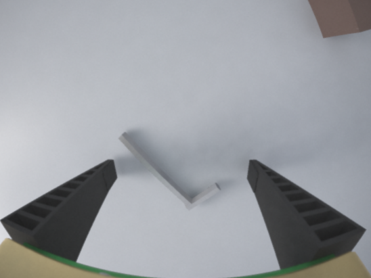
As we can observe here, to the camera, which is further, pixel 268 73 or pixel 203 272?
pixel 203 272

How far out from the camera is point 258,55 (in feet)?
0.356

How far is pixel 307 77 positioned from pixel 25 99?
0.233 meters

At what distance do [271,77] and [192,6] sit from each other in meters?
0.072

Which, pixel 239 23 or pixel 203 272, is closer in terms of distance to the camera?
pixel 239 23

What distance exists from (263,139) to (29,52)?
0.206 metres

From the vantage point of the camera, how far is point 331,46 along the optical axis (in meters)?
0.101

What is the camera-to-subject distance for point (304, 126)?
0.125 m

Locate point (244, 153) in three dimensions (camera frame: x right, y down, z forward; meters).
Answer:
(0.044, 0.011, 0.133)

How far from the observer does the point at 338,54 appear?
0.337ft

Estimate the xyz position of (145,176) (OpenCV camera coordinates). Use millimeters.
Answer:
(-31, 29, 140)

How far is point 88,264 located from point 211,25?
1.000ft

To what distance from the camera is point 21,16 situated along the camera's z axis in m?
0.093

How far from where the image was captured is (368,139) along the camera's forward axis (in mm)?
127

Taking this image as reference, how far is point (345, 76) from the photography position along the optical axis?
0.109 meters

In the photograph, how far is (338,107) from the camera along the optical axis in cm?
11.8

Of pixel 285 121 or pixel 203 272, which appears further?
pixel 203 272
